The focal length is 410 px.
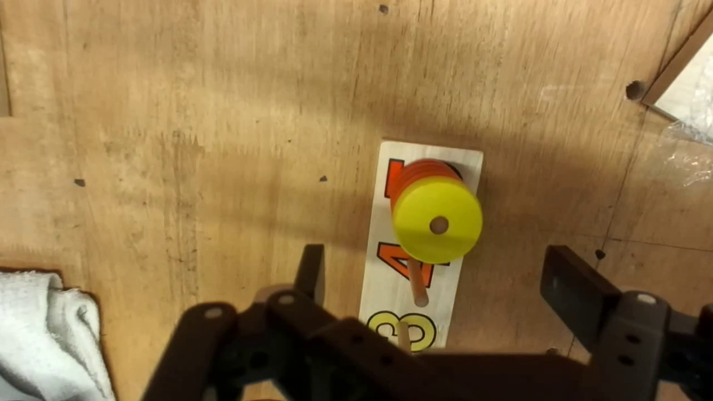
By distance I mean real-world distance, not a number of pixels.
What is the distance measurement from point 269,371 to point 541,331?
0.636 ft

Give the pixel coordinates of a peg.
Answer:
(418,284)

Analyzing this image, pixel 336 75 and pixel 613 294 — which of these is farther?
pixel 336 75

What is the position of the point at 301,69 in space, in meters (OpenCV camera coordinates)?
(-0.030, -0.070, 0.212)

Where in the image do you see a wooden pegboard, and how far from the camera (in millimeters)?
(381, 222), 235 millimeters

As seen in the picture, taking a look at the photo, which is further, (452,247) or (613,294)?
(452,247)

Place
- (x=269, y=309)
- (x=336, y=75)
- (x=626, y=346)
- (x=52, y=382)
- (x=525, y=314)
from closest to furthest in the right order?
1. (x=626, y=346)
2. (x=269, y=309)
3. (x=336, y=75)
4. (x=525, y=314)
5. (x=52, y=382)

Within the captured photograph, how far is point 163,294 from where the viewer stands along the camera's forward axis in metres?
0.257

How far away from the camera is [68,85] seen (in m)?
0.222

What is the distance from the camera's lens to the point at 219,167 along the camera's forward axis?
23.1 centimetres

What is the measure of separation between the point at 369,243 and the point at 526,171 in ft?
0.313

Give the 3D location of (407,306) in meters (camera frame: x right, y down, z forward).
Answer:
(0.030, 0.063, 0.249)

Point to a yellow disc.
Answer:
[420, 220]

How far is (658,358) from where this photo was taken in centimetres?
8.6

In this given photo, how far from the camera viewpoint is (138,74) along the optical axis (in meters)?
0.218

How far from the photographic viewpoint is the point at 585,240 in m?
0.231

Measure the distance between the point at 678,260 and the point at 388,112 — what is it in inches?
7.23

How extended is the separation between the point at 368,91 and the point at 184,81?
98 millimetres

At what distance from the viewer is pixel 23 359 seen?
265 mm

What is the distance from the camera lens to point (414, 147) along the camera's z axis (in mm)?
220
